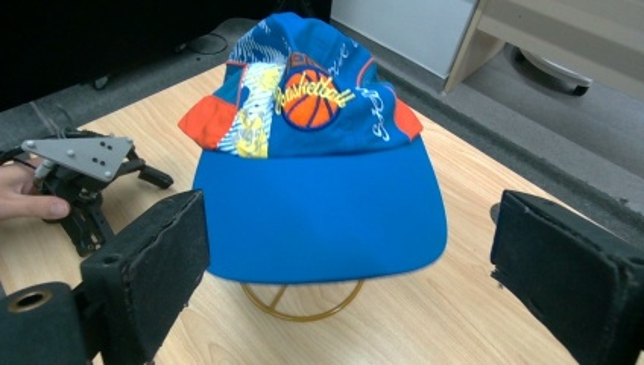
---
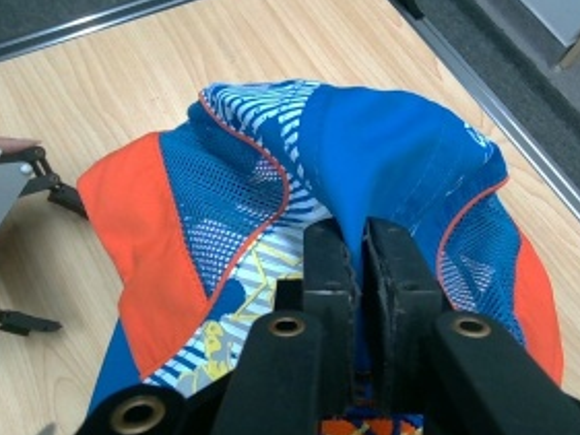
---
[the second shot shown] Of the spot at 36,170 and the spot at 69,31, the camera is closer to the spot at 36,170.
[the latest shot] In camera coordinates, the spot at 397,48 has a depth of 0.508 meters.
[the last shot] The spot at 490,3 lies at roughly 1.408 meters from the camera.
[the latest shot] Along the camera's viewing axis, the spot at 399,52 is 0.506 meters out.
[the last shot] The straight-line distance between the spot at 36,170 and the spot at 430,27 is 1.303 meters.
